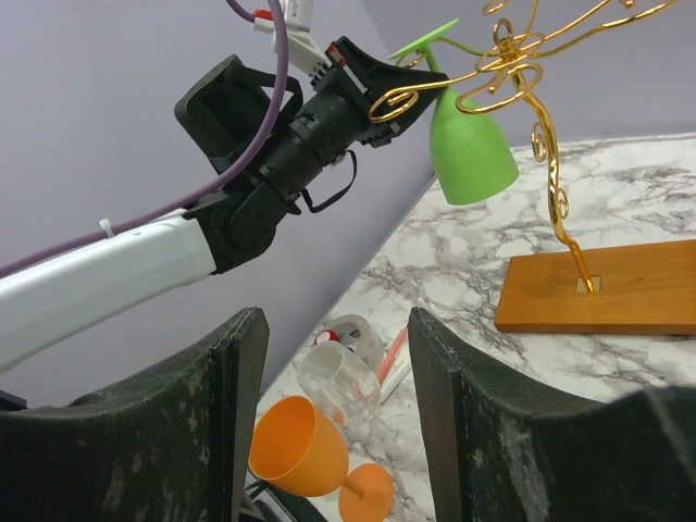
<question>Depth reading at point <422, 154> in cm? Just the number.</question>
<answer>95.0</answer>
<question>i need the depth for point <357, 274>
Report lengths in cm. Just the number.</question>
<answer>87.0</answer>
<question>Distance from point <357, 274> to point <625, 177> in cm? Just the number.</question>
<answer>48.8</answer>
<question>Range to point <476, 146> in cm? Just the number.</question>
<answer>42.5</answer>
<question>Is point <126, 75> located more distant from the camera compared to point <362, 74>?</question>
<answer>Yes.</answer>
